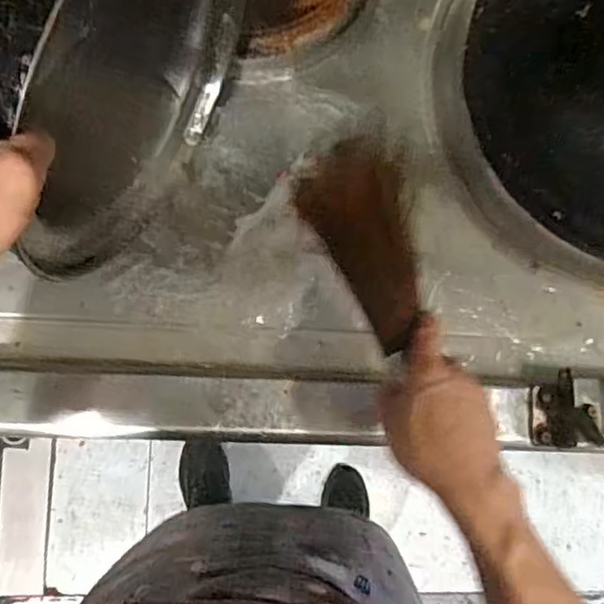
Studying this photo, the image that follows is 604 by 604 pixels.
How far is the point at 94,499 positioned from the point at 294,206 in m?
0.987

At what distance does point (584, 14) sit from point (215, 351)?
0.468 m

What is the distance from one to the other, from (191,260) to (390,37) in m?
0.334

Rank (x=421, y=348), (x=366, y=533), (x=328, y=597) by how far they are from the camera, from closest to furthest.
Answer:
(x=328, y=597) → (x=421, y=348) → (x=366, y=533)

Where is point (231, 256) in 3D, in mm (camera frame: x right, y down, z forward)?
(-72, -45, 633)

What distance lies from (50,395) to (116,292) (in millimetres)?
119

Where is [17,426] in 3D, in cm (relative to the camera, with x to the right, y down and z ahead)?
(-27.2, 12.0, 58.2)

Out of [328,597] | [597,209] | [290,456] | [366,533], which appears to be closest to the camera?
[328,597]

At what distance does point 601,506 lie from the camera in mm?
1393

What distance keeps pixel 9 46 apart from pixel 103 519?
117.7cm

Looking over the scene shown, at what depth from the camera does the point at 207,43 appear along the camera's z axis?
589 mm

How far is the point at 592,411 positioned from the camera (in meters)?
0.580

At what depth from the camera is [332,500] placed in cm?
133.4

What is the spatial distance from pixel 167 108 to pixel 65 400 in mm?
294

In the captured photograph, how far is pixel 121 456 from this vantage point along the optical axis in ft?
4.381

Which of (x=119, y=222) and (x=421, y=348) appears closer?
(x=421, y=348)

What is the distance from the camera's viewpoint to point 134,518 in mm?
1311

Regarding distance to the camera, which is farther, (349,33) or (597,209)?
(349,33)

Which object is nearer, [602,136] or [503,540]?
[503,540]

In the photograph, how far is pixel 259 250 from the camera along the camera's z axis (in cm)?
63.9

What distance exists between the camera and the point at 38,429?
23.13 inches

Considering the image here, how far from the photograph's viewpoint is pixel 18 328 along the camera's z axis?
0.610 m

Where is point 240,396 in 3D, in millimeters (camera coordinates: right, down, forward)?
(-59, 92, 589)
